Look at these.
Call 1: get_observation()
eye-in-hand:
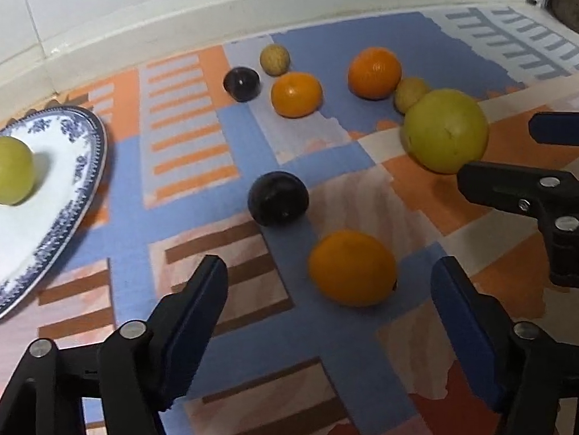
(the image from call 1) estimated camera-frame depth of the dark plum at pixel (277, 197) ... 16.6 centimeters.
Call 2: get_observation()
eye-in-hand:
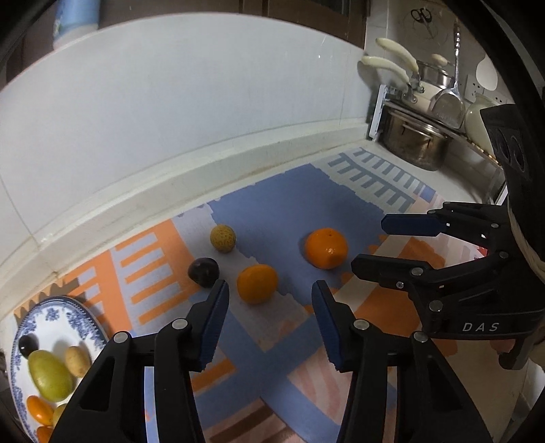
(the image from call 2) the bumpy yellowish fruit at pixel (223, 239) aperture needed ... 2.6 centimeters.
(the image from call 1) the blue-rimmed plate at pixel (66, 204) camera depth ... 17.4 centimeters.
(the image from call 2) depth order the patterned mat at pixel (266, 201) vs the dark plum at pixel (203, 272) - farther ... The patterned mat.
